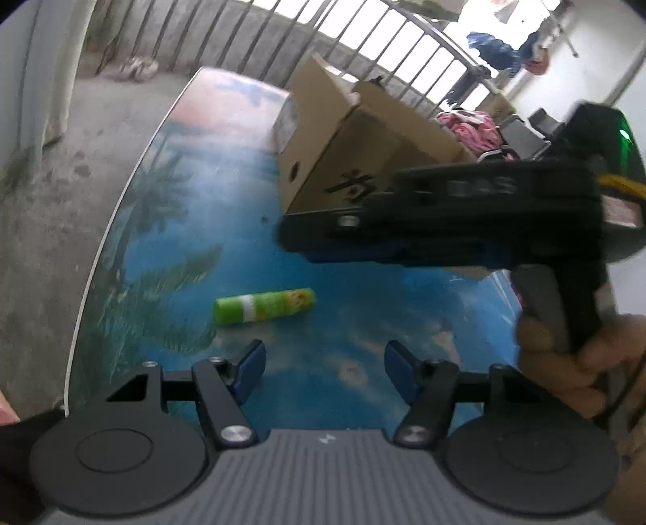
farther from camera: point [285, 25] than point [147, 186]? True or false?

true

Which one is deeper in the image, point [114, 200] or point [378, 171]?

point [114, 200]

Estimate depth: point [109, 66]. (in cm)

around 110.2 cm

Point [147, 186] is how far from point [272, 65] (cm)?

around 188.1 cm

